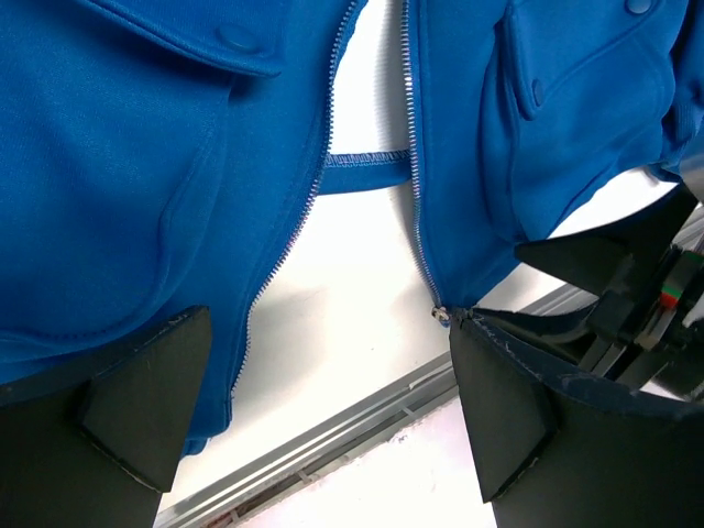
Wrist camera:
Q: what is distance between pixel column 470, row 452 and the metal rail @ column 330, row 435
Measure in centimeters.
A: 15.9 cm
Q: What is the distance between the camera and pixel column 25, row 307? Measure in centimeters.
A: 14.1 cm
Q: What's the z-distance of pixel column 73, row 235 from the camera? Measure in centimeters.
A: 14.9 cm
